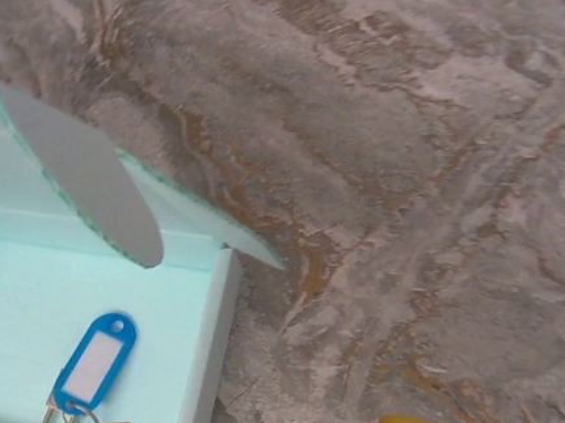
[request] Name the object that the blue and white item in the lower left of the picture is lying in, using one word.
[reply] Box
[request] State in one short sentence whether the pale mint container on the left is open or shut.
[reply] The container is open.
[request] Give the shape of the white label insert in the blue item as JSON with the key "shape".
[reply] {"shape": "rectangle"}
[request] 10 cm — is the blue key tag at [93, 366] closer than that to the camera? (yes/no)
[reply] No
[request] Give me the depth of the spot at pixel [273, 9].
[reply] 29.8 cm
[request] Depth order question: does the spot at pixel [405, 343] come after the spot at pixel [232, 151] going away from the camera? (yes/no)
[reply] No
